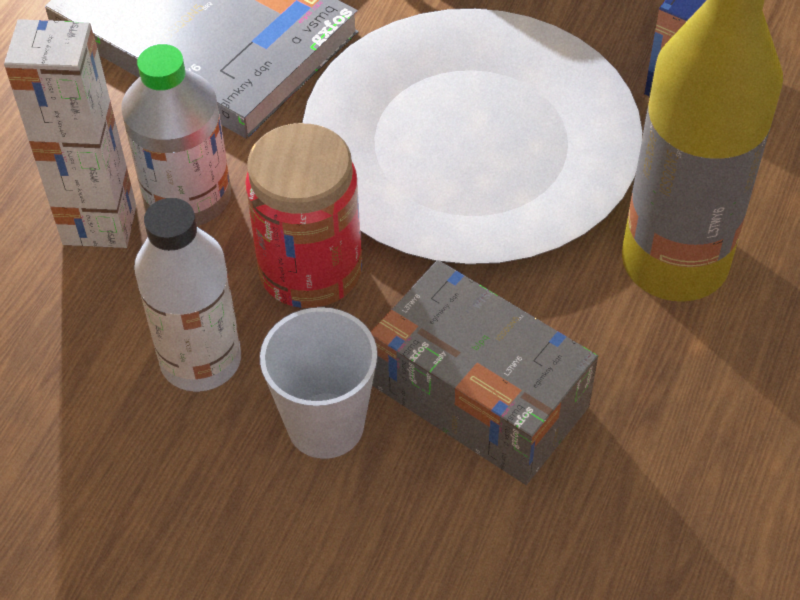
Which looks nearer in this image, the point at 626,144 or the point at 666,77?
the point at 666,77

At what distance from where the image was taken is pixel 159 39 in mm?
1140

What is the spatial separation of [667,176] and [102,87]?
1.207 ft

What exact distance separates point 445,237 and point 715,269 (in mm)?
187

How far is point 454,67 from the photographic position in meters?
1.144

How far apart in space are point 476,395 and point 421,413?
6.9 centimetres

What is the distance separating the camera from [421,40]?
1.150 m

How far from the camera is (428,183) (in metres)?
1.078

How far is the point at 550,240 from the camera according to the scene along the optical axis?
3.381ft

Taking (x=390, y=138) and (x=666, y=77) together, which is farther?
(x=390, y=138)

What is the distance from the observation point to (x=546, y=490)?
36.86 inches

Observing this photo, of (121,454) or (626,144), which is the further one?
(626,144)

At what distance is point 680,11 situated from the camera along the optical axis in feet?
3.463

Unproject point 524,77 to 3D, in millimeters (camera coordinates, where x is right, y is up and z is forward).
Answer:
(96, 171, 1137)

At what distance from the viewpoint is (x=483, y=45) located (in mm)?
1150

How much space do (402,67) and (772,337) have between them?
0.352 metres

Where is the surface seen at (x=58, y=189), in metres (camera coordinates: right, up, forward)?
(-0.232, 0.075, 1.003)
